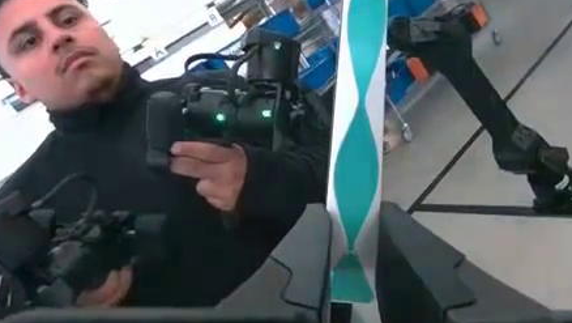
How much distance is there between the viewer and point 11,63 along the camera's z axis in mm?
693

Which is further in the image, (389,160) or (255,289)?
(389,160)

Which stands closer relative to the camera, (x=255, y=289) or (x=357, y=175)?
(x=255, y=289)

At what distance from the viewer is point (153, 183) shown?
2.058ft

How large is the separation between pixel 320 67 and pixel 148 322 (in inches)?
144.54

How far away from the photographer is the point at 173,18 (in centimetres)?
343.9

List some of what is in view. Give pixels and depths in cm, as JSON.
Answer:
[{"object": "teal-handled utensil", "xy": [355, 81], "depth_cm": 9.9}]

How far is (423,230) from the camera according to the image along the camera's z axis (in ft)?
0.280

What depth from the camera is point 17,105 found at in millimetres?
2860

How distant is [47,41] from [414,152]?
3239 millimetres

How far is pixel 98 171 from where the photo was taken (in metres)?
0.648

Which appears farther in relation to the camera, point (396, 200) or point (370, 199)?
point (396, 200)

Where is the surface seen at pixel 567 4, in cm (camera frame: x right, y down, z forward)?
(279.0, -155.1, 396.1)

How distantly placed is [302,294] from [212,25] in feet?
12.258

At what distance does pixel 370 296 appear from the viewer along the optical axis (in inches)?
3.87

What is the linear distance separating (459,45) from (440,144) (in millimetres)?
2888

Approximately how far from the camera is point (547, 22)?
12.695ft

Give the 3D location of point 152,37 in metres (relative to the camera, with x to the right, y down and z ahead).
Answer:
(-1.056, -0.983, 3.369)
